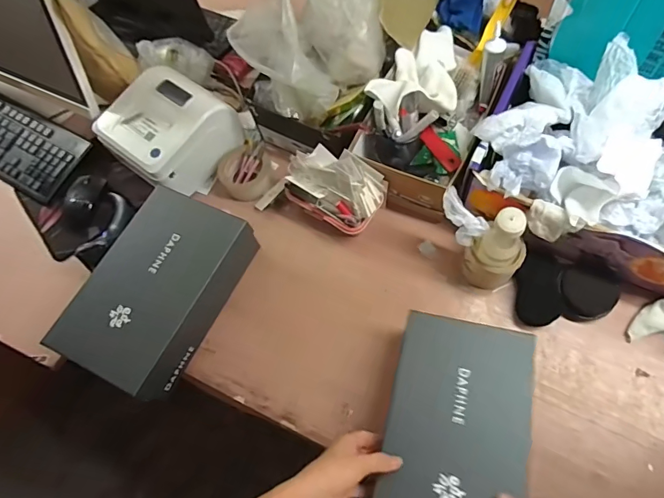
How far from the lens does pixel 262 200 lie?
0.82 metres

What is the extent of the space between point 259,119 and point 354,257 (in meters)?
0.32

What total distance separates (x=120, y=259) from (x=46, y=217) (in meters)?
0.28

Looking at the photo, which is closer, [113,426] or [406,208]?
[406,208]

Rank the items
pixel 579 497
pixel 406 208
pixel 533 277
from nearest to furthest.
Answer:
pixel 579 497 < pixel 533 277 < pixel 406 208

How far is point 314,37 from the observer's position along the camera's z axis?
77.0cm

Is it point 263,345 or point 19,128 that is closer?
point 263,345

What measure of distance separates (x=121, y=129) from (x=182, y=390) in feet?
2.91

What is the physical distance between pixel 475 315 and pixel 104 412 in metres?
1.17

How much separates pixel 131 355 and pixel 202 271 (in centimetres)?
15.3

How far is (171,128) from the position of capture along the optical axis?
0.77 metres

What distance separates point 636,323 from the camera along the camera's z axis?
0.64 metres

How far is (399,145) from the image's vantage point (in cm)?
74.9

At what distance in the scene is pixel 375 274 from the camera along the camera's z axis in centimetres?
73.4

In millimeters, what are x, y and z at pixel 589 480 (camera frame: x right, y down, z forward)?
(361, 325, 571)

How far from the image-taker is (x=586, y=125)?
612 millimetres

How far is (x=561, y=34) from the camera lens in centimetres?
66.8

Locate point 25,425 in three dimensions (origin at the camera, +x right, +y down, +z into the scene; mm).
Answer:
(-844, 492, 1268)

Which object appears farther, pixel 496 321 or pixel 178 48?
pixel 178 48

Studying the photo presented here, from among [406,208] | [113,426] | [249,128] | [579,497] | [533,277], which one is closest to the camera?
[579,497]

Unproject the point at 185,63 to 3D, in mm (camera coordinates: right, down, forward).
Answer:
(-295, -375, 898)

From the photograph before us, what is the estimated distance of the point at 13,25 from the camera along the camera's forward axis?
1.30 meters

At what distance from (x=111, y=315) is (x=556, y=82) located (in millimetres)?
772
